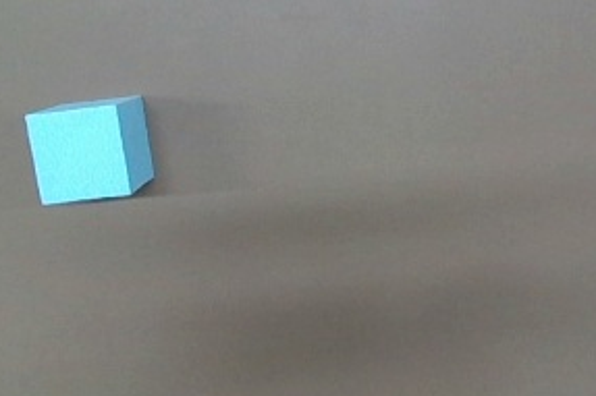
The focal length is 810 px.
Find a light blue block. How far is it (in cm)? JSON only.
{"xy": [90, 148], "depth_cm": 51.2}
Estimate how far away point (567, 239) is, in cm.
58.3
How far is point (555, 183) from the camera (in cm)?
57.4
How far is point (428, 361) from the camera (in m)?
0.60
